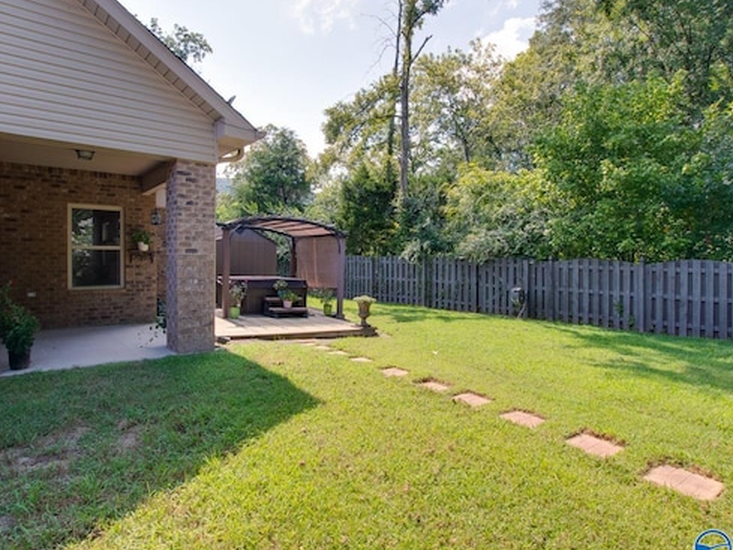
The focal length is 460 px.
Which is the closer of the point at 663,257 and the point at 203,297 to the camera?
the point at 203,297

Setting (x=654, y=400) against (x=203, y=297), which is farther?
(x=203, y=297)

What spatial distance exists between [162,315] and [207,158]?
3.37 meters

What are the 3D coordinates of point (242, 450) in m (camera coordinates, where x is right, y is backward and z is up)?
(-0.94, -3.49, -1.32)

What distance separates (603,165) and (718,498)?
8.41 m

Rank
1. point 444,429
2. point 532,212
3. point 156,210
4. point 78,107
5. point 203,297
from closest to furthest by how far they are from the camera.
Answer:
1. point 444,429
2. point 78,107
3. point 203,297
4. point 156,210
5. point 532,212

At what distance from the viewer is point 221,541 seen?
95.5 inches

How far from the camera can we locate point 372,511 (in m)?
2.70

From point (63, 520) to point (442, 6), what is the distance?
18.4m

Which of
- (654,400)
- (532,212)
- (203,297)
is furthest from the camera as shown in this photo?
(532,212)

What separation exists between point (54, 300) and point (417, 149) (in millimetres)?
22225

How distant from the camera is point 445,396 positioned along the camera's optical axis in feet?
15.8

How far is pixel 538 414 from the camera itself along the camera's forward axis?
4.31m

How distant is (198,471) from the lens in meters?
3.17

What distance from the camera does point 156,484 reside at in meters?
3.00

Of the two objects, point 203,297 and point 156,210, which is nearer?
point 203,297

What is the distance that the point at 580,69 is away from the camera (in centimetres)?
1836

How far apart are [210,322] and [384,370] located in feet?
8.96

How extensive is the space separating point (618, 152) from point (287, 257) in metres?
12.7

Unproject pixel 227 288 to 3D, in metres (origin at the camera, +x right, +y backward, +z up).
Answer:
(-3.09, -10.11, -0.29)

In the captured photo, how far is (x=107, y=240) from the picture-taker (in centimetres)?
902

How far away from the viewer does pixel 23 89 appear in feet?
17.3

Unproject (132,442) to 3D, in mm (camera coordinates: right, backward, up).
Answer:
(-1855, -3649, -1329)
